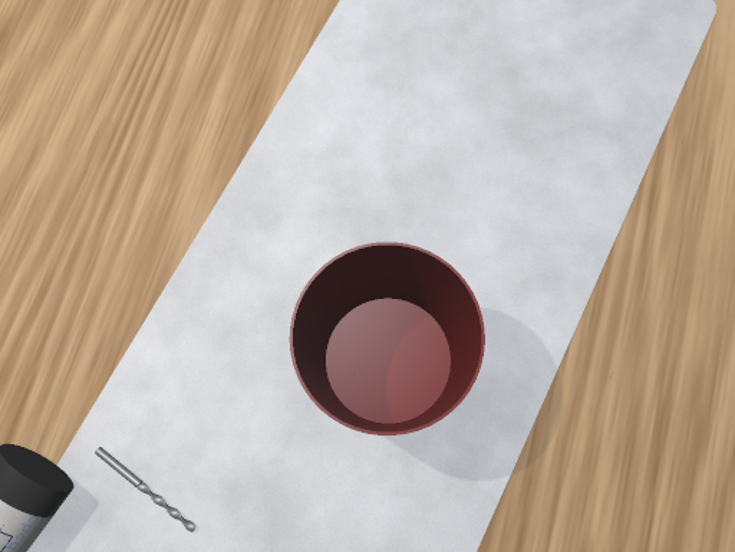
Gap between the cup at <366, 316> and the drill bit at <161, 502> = 10 centimeters
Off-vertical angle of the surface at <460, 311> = 5 degrees
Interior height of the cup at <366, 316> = 8 centimeters
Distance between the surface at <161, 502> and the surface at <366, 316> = 15 centimeters
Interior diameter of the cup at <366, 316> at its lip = 8 centimeters
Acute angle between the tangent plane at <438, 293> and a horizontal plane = 85 degrees
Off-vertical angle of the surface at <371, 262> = 4 degrees
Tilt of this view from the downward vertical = 15 degrees
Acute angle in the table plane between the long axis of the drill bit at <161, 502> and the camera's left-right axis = 36 degrees
